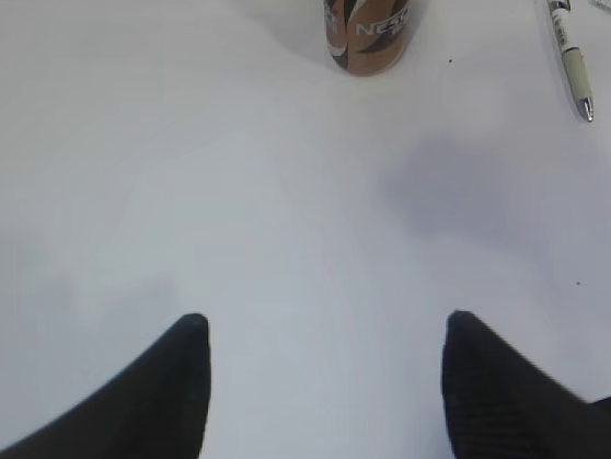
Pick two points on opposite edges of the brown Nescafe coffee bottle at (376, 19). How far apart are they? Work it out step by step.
Actual span ≈ 5.2 cm
Opposite edges: (325, 19), (407, 19)
Span in the image = 407 − 325 = 82 px
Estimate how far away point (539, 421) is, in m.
0.076
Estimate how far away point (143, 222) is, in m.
0.386
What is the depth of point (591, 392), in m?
0.338
